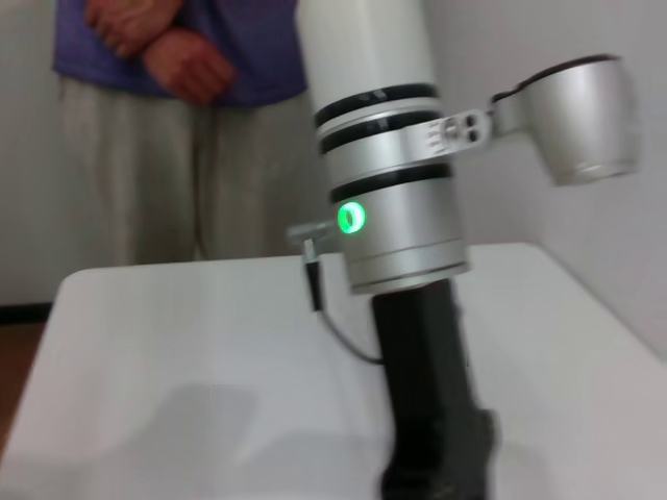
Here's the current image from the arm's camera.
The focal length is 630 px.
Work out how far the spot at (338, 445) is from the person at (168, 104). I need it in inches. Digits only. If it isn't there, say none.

23.9

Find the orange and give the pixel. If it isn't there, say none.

none

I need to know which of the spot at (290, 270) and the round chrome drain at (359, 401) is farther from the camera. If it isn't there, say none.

none

